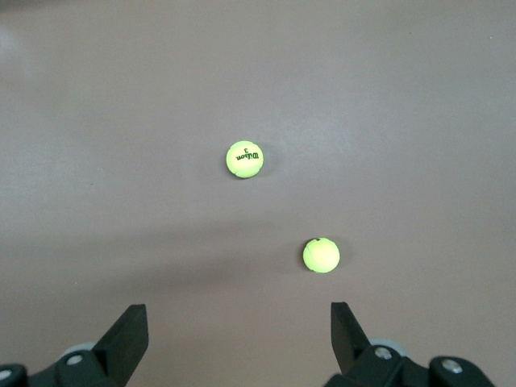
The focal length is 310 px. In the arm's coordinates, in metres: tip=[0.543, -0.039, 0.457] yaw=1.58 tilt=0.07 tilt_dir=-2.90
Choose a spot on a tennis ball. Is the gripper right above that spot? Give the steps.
Tennis ball: at (244, 157)
Spot straight below the gripper: (256, 213)
Error right in the image ≈ -0.018 m
Error up in the image ≈ 0.107 m
Image right, in the arm's axes = (cos(yaw), sin(yaw)) = (cos(1.58), sin(1.58)) = (-0.009, 1.000)
Image up, in the arm's axes = (-sin(yaw), cos(yaw)) = (-1.000, -0.009)
Move = error right × image right + error up × image up = -0.018 × (-0.009, 1.000) + 0.107 × (-1.000, -0.009) = (-0.107, -0.019) m
Goal = tip + move = (0.543, -0.039) + (-0.107, -0.019) = (0.436, -0.058) m
Distance to move = √((-0.107)² + (-0.019)²) = 0.109 m
Lined up (within 0.02 m)? 0.109 ≥ 0.02, so no
